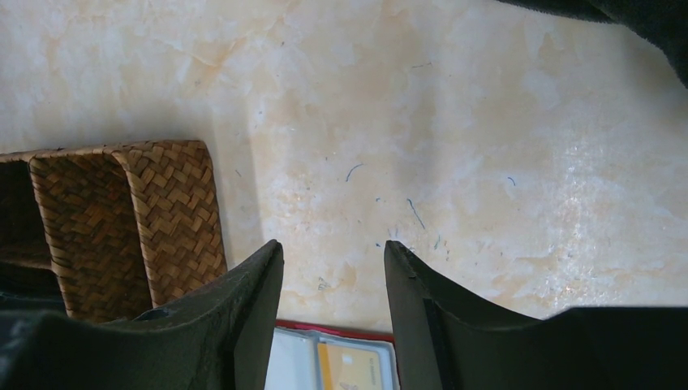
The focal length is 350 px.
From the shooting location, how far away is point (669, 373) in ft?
0.100

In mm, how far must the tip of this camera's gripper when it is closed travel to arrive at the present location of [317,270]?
150

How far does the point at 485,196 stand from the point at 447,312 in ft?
0.580

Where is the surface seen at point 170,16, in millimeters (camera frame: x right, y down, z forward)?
(-146, -151, 291)

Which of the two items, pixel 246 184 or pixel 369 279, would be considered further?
pixel 246 184

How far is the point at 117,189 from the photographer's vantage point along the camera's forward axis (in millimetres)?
344

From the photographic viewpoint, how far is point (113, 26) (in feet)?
1.036

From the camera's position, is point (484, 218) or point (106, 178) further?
point (106, 178)

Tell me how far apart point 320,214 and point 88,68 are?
0.275 metres

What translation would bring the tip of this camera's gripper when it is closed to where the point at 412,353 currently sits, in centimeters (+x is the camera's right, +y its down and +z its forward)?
(2.3, 2.2, -5.4)

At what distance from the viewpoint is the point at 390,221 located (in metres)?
0.260

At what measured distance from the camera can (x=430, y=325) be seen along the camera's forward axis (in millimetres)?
77

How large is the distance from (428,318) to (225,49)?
0.272 metres

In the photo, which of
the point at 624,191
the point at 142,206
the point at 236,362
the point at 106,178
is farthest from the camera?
the point at 106,178

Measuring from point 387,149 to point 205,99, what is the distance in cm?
16.3

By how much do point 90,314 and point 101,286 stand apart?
0.025 m

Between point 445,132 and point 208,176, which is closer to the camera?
point 445,132

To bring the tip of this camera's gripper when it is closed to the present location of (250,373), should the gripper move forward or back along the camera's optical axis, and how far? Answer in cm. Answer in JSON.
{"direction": "back", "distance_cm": 5.6}

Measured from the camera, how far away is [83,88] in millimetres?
346

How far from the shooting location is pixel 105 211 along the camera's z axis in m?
0.333

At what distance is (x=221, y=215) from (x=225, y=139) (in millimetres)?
70

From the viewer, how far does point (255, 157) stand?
0.951ft

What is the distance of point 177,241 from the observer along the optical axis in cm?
27.7

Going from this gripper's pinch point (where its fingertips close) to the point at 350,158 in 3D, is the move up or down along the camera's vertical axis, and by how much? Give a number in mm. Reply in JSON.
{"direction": "up", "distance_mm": 49}

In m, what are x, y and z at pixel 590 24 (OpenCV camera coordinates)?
(0.137, -0.096, 0.192)

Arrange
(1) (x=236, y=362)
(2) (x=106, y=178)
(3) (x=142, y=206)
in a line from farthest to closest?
1. (2) (x=106, y=178)
2. (3) (x=142, y=206)
3. (1) (x=236, y=362)

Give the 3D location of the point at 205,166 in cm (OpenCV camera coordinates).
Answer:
(-12.0, -2.7, 30.2)
